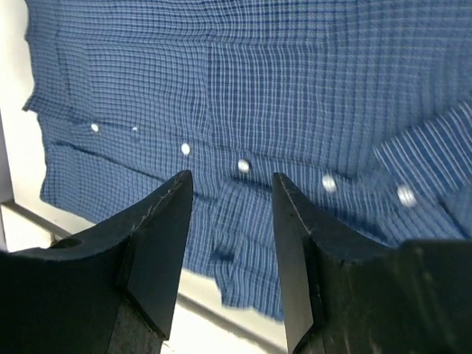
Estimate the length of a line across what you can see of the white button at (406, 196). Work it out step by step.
Actual span ≈ 2.0 cm
Opposite edges: (402, 185), (410, 207)
Span in the image = √((410 − 402)² + (207 − 185)²) = 23 px
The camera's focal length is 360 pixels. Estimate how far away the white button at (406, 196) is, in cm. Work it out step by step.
Distance = focal length × actual span ÷ span in the image = 360 × 2.0 ÷ 23 = 31.3 cm
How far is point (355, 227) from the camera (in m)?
0.316
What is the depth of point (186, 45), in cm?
38.5
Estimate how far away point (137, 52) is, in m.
0.435
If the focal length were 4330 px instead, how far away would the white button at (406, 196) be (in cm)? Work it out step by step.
Distance = focal length × actual span ÷ span in the image = 4330 × 2.0 ÷ 23 = 376.5 cm
